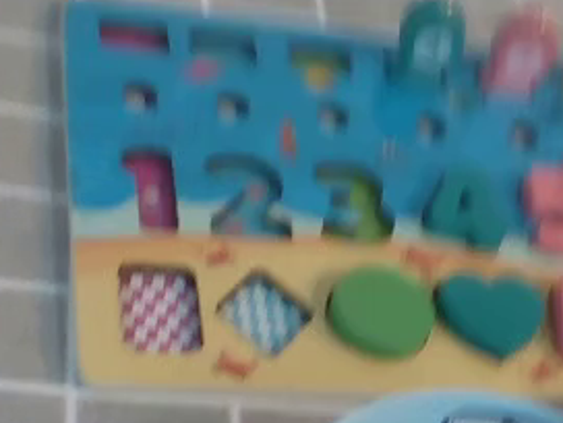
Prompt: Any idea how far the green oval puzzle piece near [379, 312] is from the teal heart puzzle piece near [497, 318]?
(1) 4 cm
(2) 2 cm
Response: 1

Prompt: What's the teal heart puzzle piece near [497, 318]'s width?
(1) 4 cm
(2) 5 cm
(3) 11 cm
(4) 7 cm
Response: 1

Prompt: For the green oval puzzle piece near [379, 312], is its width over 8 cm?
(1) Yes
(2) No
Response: 2

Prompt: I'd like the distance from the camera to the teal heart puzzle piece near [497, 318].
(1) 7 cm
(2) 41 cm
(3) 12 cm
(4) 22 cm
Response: 2

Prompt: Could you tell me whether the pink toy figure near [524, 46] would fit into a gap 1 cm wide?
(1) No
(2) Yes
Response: 1

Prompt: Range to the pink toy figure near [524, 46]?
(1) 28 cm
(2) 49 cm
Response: 2

